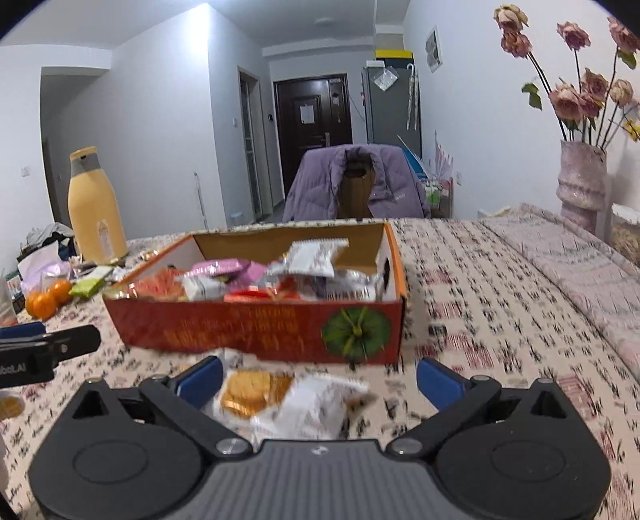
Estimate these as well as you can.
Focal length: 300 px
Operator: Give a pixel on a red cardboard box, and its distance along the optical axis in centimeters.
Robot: (255, 323), 25.2 cm
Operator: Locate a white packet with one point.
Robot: (317, 403)
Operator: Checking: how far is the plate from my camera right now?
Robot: There isn't a plate in this view.
